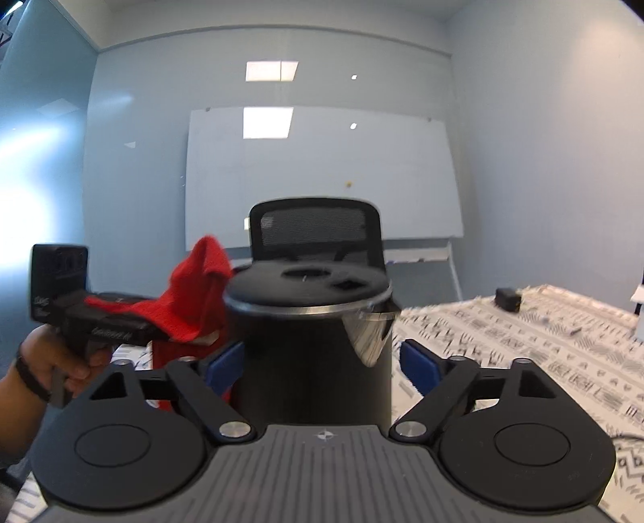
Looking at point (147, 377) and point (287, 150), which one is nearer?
point (147, 377)

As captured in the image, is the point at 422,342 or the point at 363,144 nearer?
the point at 422,342

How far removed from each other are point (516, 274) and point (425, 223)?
724 mm

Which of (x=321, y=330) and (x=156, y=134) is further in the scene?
(x=156, y=134)

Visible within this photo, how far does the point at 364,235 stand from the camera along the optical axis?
41.28 inches

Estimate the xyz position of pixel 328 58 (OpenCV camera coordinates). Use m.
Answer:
(0.012, -1.587, 1.760)

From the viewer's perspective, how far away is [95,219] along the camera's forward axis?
1568 mm

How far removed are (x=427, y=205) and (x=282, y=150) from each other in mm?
1030

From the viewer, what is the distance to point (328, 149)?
5.864 feet

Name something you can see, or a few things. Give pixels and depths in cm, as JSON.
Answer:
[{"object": "patterned tablecloth", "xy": [537, 342], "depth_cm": 43.0}, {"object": "black container", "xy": [317, 346], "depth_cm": 11.5}]

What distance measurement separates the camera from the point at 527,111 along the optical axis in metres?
1.392

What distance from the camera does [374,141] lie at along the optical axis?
6.073 feet

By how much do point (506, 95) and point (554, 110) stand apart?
16.75 inches

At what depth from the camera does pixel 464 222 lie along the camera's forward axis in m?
2.123

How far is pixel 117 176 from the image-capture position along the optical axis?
1.565 metres

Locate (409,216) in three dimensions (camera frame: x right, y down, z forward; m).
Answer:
(0.544, -0.405, 1.916)

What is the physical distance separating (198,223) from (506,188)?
78.84 inches

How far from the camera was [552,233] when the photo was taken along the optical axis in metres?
1.416
